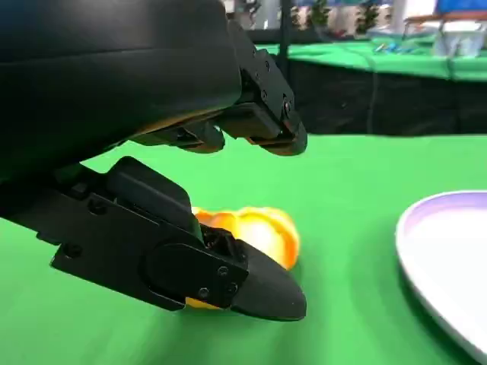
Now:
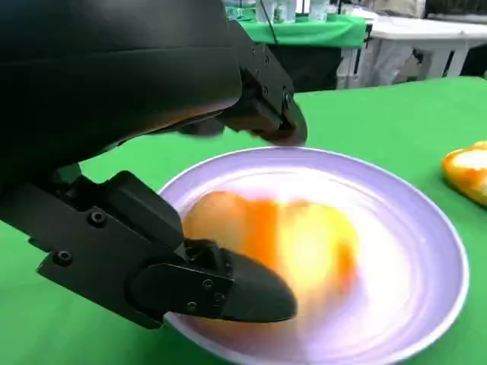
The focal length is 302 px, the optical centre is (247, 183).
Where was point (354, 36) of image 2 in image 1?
out of view
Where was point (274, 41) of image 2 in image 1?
[449, 76]
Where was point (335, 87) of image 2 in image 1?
out of view
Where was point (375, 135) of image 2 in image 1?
out of view
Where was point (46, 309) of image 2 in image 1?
[313, 300]
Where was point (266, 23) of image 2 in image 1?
[444, 58]
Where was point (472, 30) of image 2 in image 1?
out of view
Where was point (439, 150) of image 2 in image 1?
out of view
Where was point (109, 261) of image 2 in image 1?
on the gripper
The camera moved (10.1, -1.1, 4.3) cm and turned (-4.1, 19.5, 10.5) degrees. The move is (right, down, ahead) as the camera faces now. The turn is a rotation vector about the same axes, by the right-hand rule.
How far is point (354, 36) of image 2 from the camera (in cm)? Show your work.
In image 1: out of view, so can't triangulate
Estimated depth: about 80.1 cm
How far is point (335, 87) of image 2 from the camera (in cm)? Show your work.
In image 1: out of view, so can't triangulate
Estimated depth: about 88.4 cm
